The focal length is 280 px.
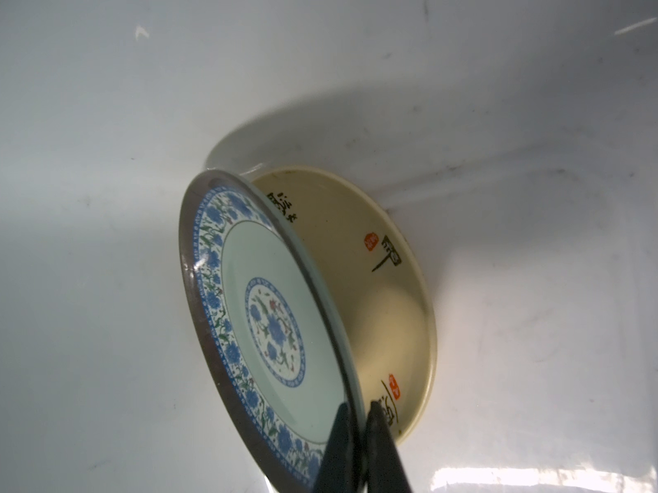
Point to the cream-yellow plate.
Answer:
(381, 307)

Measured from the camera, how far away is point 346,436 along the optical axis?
0.075 m

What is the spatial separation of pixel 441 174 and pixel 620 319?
0.075 metres

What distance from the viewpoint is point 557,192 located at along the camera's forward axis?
8.7cm

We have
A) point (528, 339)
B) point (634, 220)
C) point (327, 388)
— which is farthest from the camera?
point (327, 388)

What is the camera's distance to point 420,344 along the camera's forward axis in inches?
4.54

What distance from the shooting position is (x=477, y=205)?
3.97 inches

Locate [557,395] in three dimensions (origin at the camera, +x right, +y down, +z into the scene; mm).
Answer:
(85, 52, 93)

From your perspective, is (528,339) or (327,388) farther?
(327,388)

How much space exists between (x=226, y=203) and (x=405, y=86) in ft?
0.294

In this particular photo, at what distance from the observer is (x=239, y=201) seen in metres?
0.127

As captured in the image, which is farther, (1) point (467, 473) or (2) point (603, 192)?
(1) point (467, 473)

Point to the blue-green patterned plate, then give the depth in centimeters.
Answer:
[262,315], 15.2 centimeters

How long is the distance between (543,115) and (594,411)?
98 mm

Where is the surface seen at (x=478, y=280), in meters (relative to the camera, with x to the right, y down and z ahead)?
(0.060, 0.013, 0.104)

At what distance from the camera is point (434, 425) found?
12.3 cm

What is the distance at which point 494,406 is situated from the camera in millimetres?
107

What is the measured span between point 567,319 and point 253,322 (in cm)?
14.4

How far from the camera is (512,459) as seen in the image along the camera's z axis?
10.5 cm
